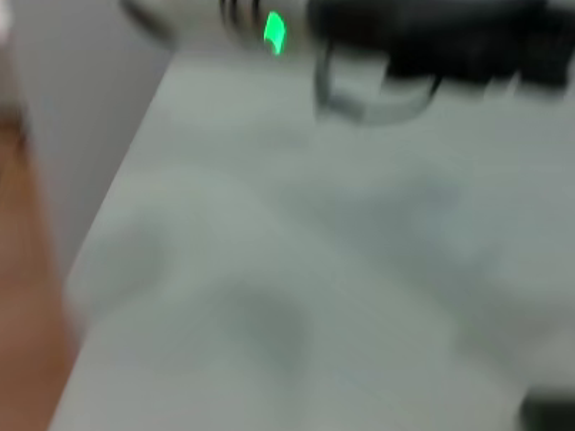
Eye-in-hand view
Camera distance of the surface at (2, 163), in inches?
The surface at (2, 163) sits about 80.5 in away.
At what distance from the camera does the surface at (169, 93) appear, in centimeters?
75.0 cm, roughly.
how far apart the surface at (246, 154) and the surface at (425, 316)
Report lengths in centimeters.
I get 22.4 cm.
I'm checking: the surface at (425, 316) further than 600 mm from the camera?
Nope
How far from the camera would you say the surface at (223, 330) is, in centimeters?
About 48.8 cm from the camera.
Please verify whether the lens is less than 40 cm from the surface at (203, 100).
Nope
